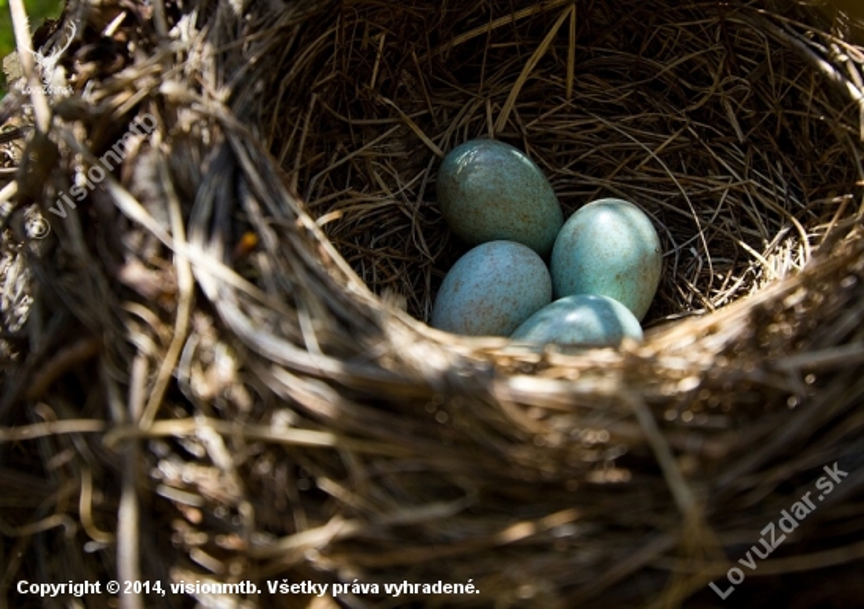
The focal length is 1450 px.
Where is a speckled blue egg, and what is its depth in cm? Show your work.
Location: (580, 322)
Edge pixels: (514, 331), (637, 320)
Size in pixels = √((637 − 514)² + (331 − 320)²) = 123 px
Real size ≈ 2.3 cm
Distance from the camera = focal length × real size / size in pixels = 1450 × 2.3 / 123 = 27.1 cm
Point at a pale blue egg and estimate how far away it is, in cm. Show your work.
Location: (498, 196)
Edge pixels: (442, 162), (556, 233)
Size in pixels = √((556 − 442)² + (233 − 162)²) = 134 px
Real size ≈ 2.9 cm
Distance from the camera = focal length × real size / size in pixels = 1450 × 2.9 / 134 = 31.4 cm
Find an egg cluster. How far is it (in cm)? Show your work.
Location: (519, 250)
Edge pixels: (439, 198), (644, 314)
Size in pixels = √((644 − 439)² + (314 − 198)²) = 236 px
Real size ≈ 4.9 cm
Distance from the camera = focal length × real size / size in pixels = 1450 × 4.9 / 236 = 30.1 cm
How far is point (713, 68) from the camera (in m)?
0.320
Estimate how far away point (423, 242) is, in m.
0.321
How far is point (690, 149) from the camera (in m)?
0.325
